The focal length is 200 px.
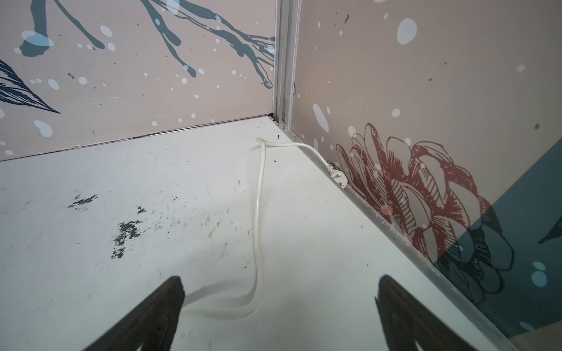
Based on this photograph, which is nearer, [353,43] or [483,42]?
[483,42]

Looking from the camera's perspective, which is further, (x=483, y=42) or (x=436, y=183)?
(x=436, y=183)

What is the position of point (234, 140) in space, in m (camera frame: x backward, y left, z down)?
(-0.391, 0.091, -0.059)

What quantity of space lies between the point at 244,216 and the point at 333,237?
114 mm

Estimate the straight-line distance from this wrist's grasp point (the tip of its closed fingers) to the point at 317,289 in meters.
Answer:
0.12

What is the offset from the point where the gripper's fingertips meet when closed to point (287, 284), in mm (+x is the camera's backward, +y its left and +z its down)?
(-103, -8, 55)

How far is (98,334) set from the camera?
0.525 feet

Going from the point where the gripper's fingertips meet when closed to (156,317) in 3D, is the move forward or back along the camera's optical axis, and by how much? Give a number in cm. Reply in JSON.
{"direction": "back", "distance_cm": 1.9}

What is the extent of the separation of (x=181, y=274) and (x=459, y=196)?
0.31 metres

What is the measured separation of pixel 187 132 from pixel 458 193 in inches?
17.31

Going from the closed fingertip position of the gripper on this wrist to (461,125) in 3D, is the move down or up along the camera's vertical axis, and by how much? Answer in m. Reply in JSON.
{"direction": "up", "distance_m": 0.094}

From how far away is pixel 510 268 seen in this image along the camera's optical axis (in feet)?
0.64

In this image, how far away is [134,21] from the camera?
327mm

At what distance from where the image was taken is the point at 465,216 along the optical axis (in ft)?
0.72

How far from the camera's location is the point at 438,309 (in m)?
0.19

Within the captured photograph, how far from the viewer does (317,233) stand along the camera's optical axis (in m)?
0.24

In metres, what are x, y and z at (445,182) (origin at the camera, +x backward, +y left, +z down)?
(-0.227, -0.190, 0.010)

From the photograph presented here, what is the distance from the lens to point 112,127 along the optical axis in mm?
386

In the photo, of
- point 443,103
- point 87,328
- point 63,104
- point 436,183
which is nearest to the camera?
point 87,328

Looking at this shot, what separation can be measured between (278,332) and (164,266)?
12.9 cm

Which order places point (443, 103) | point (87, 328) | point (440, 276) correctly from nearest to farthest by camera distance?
point (87, 328), point (443, 103), point (440, 276)

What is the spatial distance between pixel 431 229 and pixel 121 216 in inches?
15.59

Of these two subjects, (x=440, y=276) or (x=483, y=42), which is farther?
(x=440, y=276)

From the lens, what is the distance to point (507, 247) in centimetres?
19.3

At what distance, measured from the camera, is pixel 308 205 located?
27.7 centimetres

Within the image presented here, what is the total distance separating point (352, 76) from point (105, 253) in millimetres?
381

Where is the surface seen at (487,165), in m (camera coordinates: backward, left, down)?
(-0.189, -0.199, -0.006)
